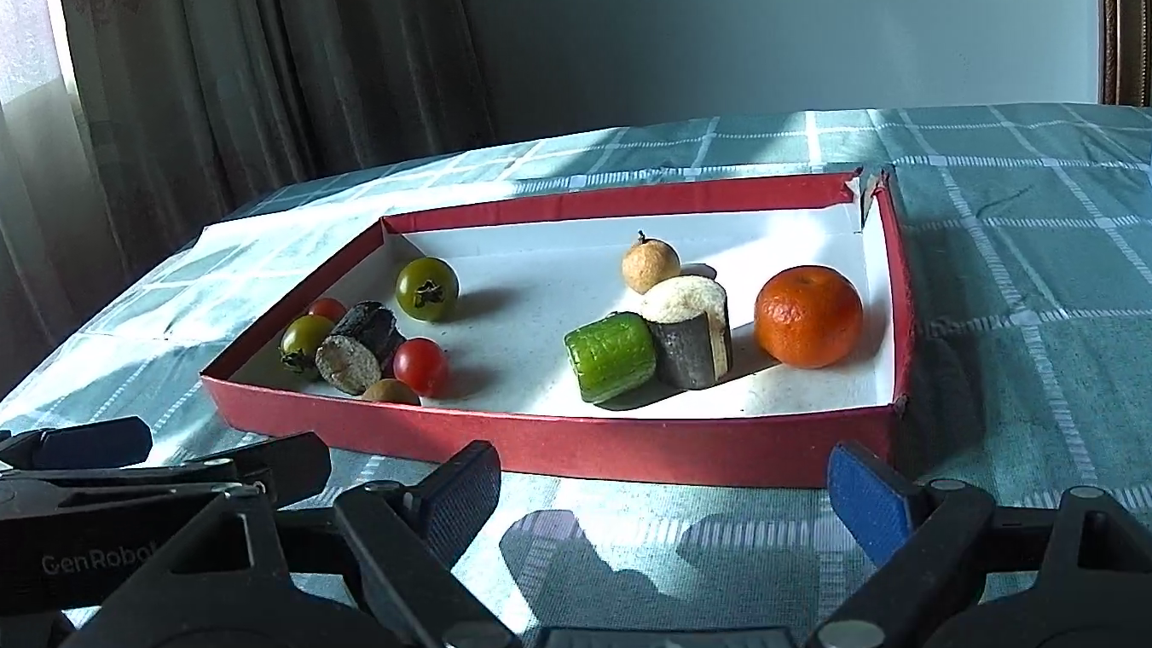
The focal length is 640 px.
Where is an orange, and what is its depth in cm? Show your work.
Pixel: (809, 316)
Edge pixels: (754, 317), (864, 317)
Apparent span = 864 - 754 = 110 px
Physical span ≈ 4.3 cm
Depth = focal length × physical span / apparent span = 640 × 4.3 / 110 = 25.0 cm
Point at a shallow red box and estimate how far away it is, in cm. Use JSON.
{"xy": [587, 442], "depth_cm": 19.8}
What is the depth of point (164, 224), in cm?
79.7
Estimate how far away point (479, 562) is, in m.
0.190
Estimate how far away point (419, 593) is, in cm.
6.2
